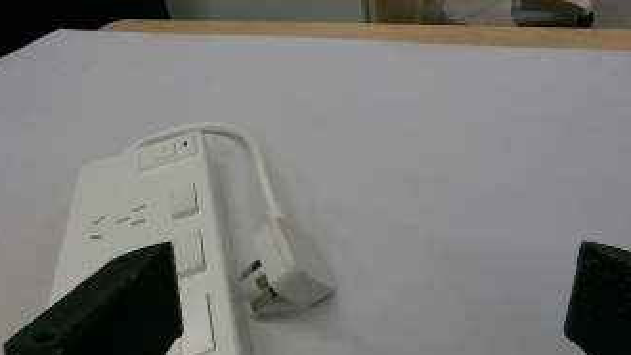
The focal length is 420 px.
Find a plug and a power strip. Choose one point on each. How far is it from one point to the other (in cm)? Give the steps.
Plug: pixel (297, 281), depth ≈ 17.8 cm
Power strip: pixel (144, 199), depth ≈ 24.1 cm
Difference in the image plane ≈ 10.2 cm
Depth difference = 24.1 - 17.8 = 6.3 cm
Distance = sqrt(difference in the image plane^2 + depth difference^2) = sqrt(10.2^2 + 6.3^2) = 12.0 cm
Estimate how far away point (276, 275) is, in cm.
17.7
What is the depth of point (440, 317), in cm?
18.6
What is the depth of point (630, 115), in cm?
26.9
